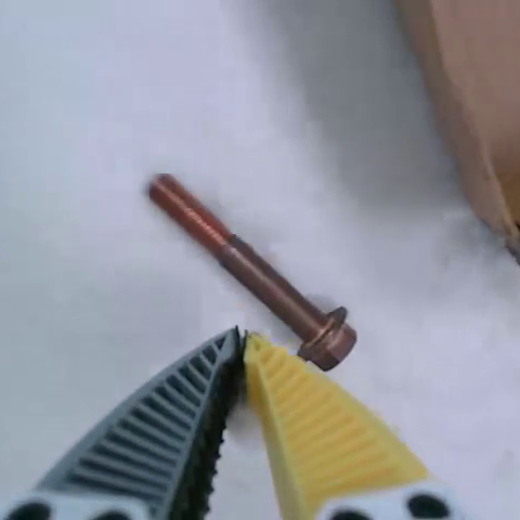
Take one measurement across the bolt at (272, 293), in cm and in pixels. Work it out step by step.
Real size: about 7.0 cm
Endpoints: (155, 204), (349, 352)
Size in pixels = sqrt((349 - 155)^2 + (352 - 204)^2) = 244 px
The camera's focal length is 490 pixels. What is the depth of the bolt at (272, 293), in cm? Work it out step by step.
Distance from the camera = focal length * real size / size in pixels = 490 * 7.0 / 244 = 14.1 cm
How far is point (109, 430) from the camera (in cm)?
9.2
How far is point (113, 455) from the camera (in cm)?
8.7
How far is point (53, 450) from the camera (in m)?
0.172
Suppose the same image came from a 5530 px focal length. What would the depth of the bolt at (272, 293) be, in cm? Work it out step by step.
Distance from the camera = focal length * real size / size in pixels = 5530 * 7.0 / 244 = 158.6 cm
